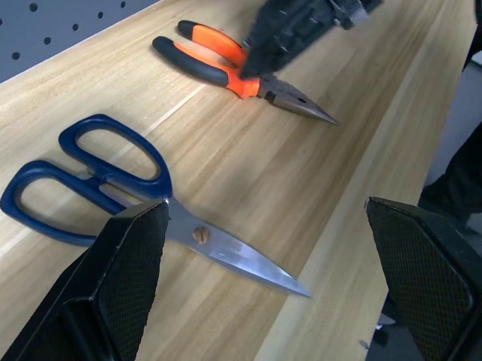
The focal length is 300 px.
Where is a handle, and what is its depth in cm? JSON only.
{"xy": [154, 188], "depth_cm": 18.2}
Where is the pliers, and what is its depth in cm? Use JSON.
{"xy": [280, 93], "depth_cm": 23.9}
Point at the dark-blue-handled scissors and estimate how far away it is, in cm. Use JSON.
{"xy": [209, 241], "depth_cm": 17.4}
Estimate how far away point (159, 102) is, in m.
0.225
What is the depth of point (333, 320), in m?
0.172
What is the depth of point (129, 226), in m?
0.075
